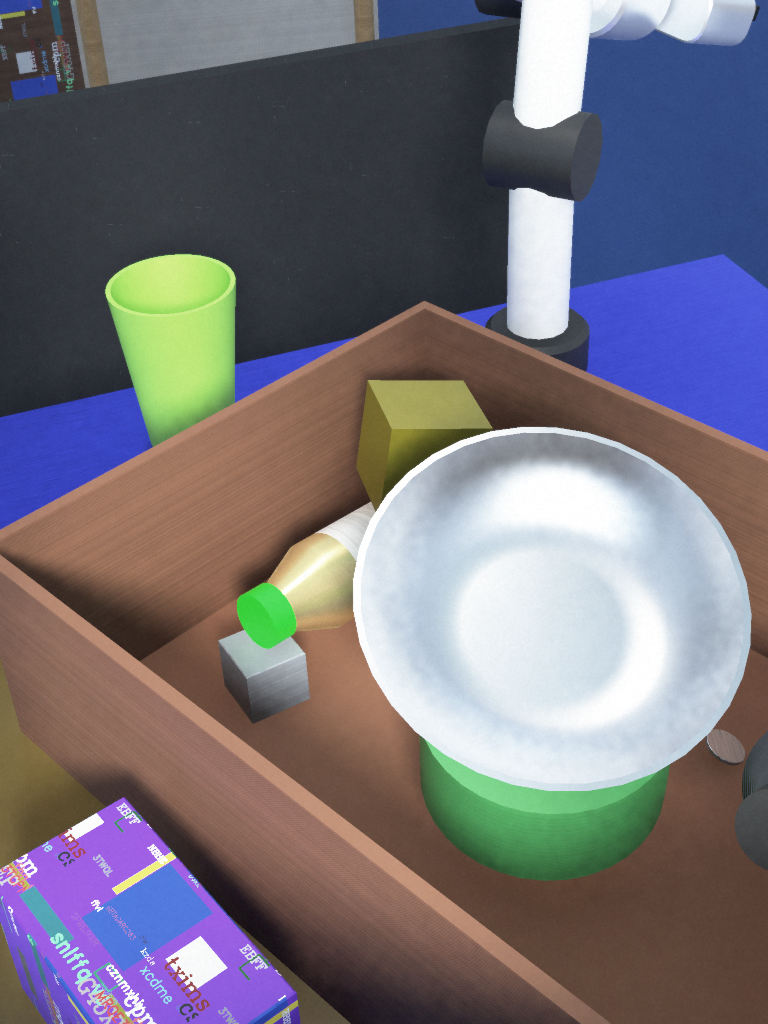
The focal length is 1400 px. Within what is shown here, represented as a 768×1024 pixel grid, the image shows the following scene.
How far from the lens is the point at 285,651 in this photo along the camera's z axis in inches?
27.39

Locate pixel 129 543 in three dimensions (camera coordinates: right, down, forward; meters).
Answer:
(-0.127, 0.016, 0.700)

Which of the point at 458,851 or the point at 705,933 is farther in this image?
the point at 458,851

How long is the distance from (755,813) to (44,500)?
51.2 centimetres

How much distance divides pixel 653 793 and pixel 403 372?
31.6 cm

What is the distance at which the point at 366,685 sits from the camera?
721mm

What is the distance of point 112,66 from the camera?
6.437 feet

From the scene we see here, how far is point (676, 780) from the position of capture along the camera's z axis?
0.662 meters

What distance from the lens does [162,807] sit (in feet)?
2.007

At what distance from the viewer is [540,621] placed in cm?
60.6

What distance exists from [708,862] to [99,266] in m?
0.786

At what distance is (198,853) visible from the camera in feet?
1.989

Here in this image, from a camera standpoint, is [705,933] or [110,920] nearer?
[110,920]

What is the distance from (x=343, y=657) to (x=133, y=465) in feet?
0.499

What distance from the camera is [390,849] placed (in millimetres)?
636

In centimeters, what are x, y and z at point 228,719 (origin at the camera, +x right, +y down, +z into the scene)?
(-7.8, 10.4, 70.5)

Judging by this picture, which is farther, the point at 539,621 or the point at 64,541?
the point at 64,541
